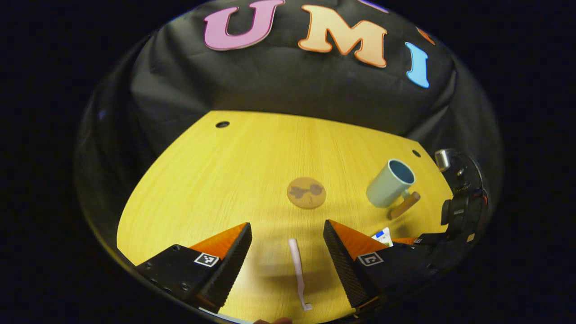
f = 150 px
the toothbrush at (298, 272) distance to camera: 6.5 inches.
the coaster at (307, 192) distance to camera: 11.6 inches.
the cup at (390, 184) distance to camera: 9.0 inches.
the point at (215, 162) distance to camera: 13.4 inches.
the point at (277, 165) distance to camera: 14.2 inches.
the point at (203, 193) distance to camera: 10.5 inches.
